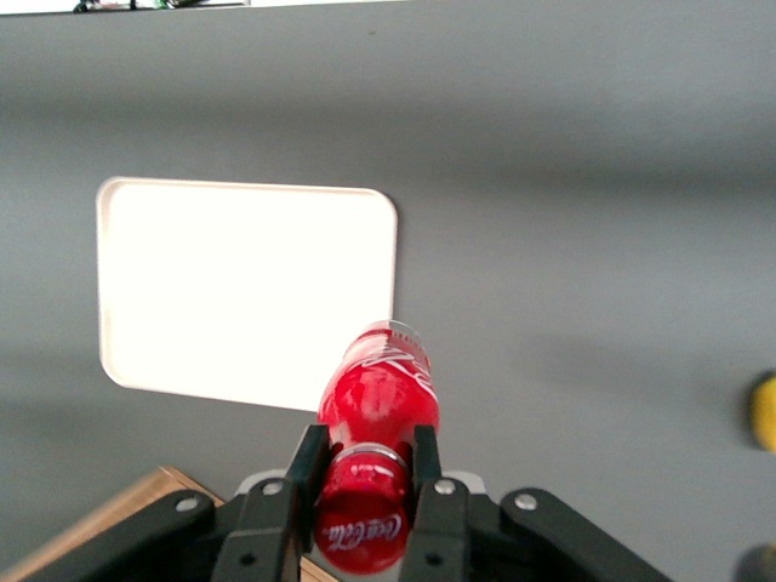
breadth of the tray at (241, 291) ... 27 centimetres
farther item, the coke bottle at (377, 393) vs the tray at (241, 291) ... the tray
